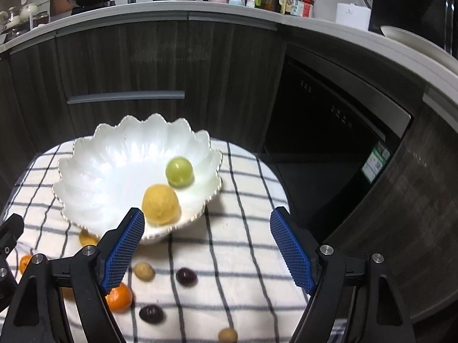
[request] Identify the one closer to the camera: the green fruit seen at 179,170 or the lemon seen at 160,205.
1. the lemon
2. the green fruit
[reply] 1. the lemon
[request] Please work out how wide the green fruit seen at 179,170 is.
1. 76 mm
2. 29 mm
3. 18 mm
4. 47 mm
[reply] 4. 47 mm
[request] Can you measure the lemon seen at 160,205 to the green fruit seen at 179,170?
1. 32 mm
2. 137 mm
3. 85 mm
4. 52 mm
[reply] 3. 85 mm
